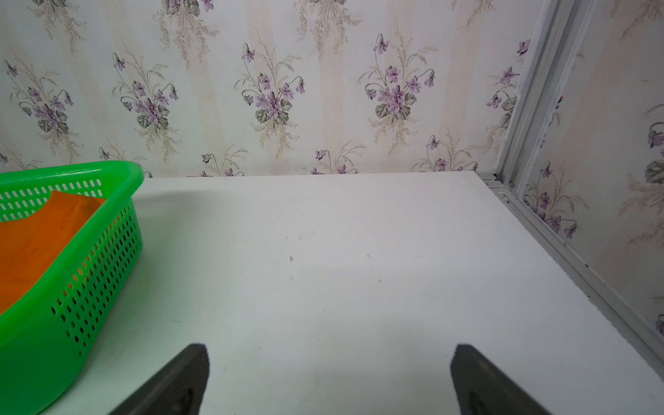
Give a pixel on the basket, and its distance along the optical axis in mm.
(x=87, y=269), 206 millimetres
